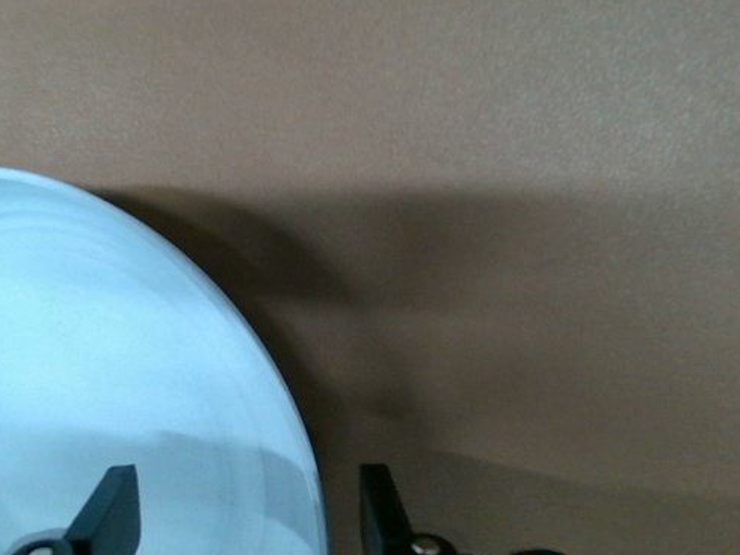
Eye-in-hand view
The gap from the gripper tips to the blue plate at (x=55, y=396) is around 3 inches.
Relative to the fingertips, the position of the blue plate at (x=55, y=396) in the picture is higher.
